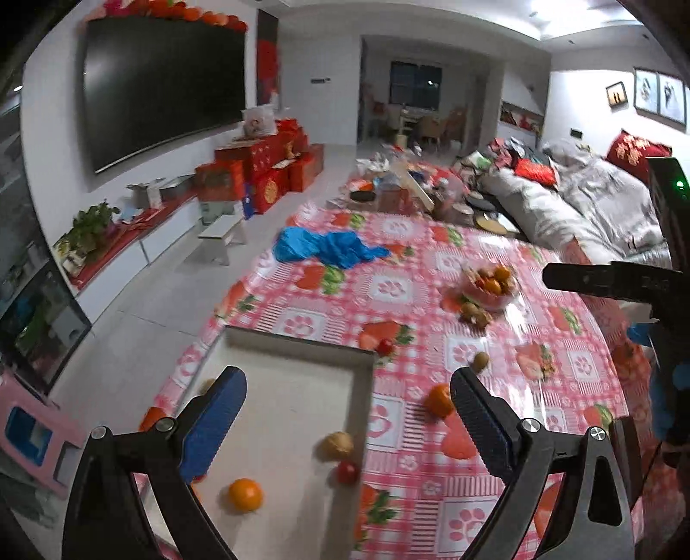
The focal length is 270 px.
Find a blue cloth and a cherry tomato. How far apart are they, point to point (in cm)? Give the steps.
Blue cloth: pixel (341, 250), depth ≈ 52.5 cm
Cherry tomato: pixel (348, 471), depth ≈ 21.9 cm
Gap in the image plane ≈ 26.2 cm
Depth gap = 52.5 - 21.9 = 30.6 cm
Straight-line distance = sqrt(gap in the image plane^2 + depth gap^2) = sqrt(26.2^2 + 30.6^2) = 40.3 cm
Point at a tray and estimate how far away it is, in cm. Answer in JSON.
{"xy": [307, 390], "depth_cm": 30.8}
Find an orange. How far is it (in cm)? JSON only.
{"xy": [245, 494], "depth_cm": 18.0}
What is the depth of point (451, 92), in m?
3.789
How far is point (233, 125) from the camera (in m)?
2.190
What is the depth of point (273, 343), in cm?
33.6
